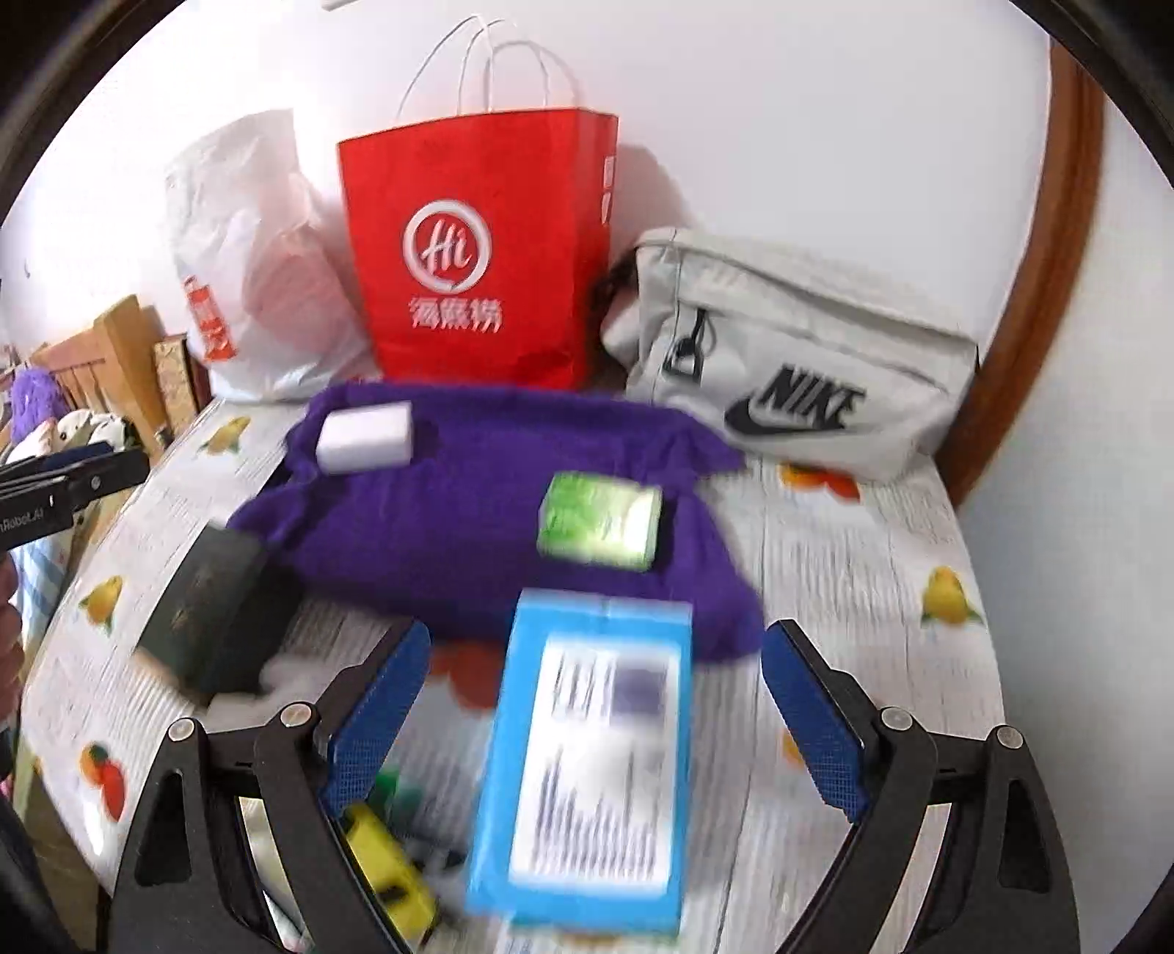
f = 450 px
The width of the green tissue pack at pixel (593, 518) is 7.8 centimeters.
Along the camera's viewing axis, the green tissue pack at pixel (593, 518) is 29.4 centimeters out.
The grey Nike bag at pixel (808, 359) lies at a distance from the green tissue pack at pixel (593, 518) of about 21.4 centimeters.
